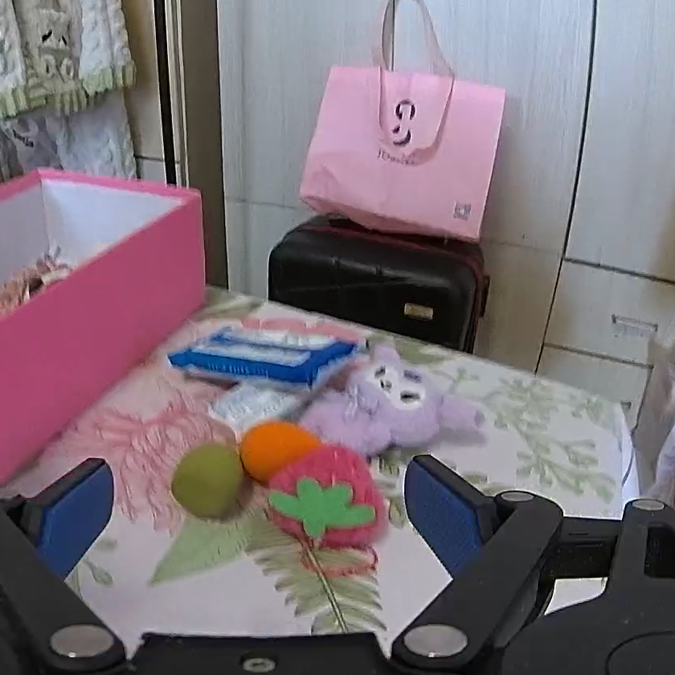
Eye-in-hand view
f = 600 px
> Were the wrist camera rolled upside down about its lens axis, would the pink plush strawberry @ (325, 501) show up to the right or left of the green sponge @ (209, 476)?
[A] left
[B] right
[A] left
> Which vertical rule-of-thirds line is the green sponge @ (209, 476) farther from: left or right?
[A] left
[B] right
[B] right
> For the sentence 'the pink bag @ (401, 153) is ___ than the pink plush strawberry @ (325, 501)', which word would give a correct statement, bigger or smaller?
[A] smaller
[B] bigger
[B] bigger
